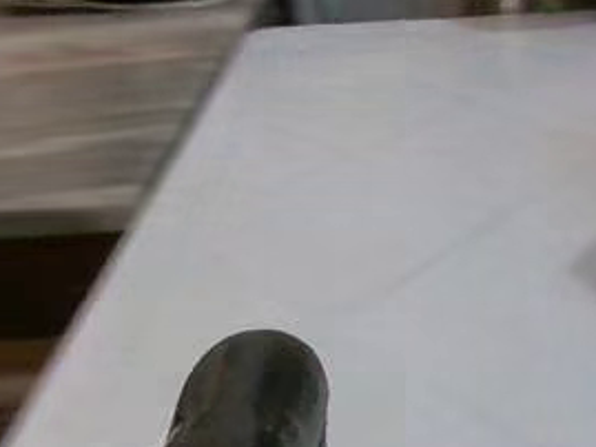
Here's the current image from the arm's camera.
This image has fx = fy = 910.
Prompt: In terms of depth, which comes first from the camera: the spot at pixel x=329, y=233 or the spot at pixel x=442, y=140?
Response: spot at pixel x=329, y=233

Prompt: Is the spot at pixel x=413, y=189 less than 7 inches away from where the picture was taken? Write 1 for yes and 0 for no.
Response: 0

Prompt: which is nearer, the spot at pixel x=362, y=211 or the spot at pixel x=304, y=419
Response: spot at pixel x=304, y=419

